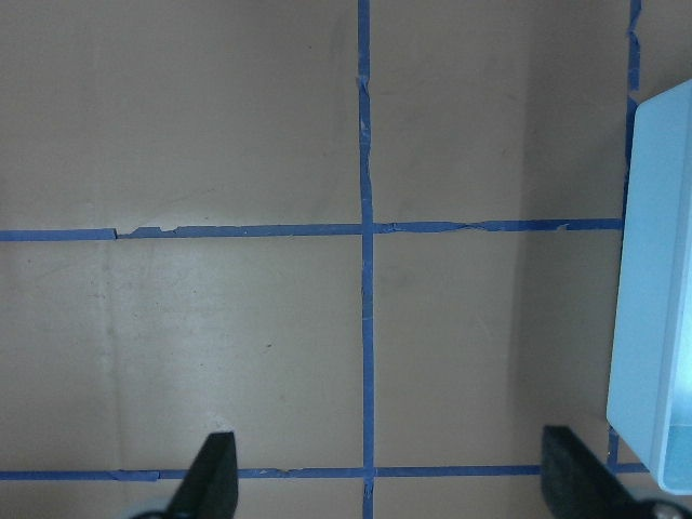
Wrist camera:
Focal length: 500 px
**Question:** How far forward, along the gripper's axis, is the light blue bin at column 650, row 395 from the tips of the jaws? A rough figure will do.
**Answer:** Around 0.23 metres

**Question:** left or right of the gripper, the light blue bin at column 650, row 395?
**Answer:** Right

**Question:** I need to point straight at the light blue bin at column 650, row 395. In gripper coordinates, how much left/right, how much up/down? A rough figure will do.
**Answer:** 0.23 metres right and 0.08 metres down

